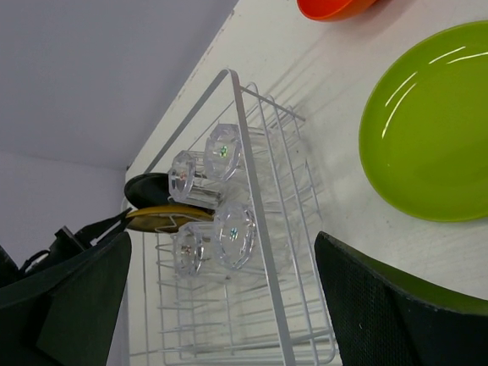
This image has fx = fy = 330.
I want a half-size crop that excludes the green plate @ (424, 119). Which half do I discard, right or left?
right

Which border of the frame, right or left, lies nearest the green plate @ (424, 119)?
right

